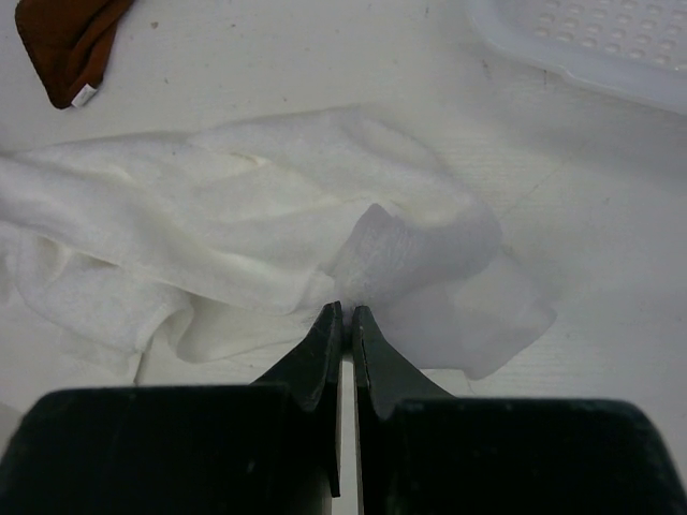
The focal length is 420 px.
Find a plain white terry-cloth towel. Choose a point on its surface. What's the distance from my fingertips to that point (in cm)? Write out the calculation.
Where the fingertips would meet: pixel (348, 315), depth: about 14.9 cm
Plain white terry-cloth towel: pixel (210, 240), depth: about 31.8 cm
Forward = object depth - fingertip depth = 31.8 - 14.9 = 16.9 cm
Right of the fingertips: about -10.5 cm
Down from the fingertips: about -3.6 cm
Distance = sqrt(forward^2 + right^2 + down^2) = sqrt(16.9^2 + (-10.5)^2 + (-3.6)^2) = 20.2 cm
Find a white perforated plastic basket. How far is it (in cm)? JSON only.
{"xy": [618, 47], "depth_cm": 28.5}
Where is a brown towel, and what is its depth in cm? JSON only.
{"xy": [68, 34], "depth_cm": 34.3}
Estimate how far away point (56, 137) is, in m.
0.38
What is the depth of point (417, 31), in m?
0.31
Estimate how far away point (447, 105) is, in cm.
31.1
